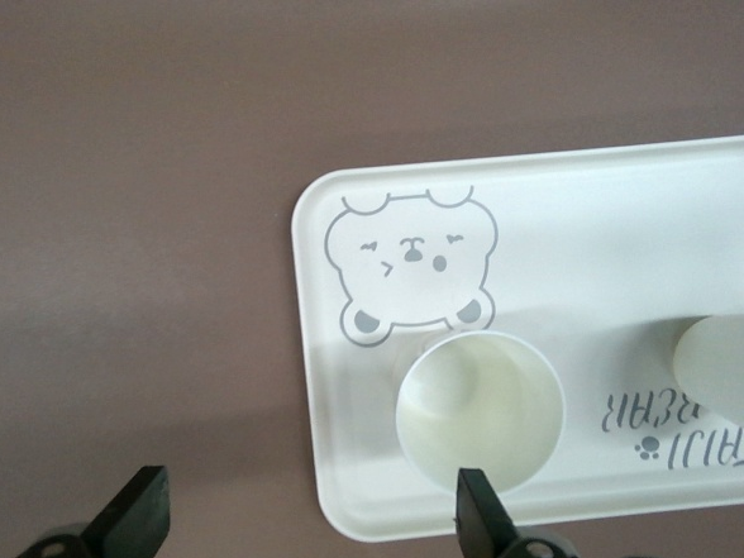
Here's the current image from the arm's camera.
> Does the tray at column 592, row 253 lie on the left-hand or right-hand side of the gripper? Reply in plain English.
My answer: right.
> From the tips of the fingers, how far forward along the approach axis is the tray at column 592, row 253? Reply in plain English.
It's 13.9 cm.
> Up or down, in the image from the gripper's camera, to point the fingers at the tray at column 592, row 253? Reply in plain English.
The gripper should go up.
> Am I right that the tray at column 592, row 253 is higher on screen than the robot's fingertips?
Yes.
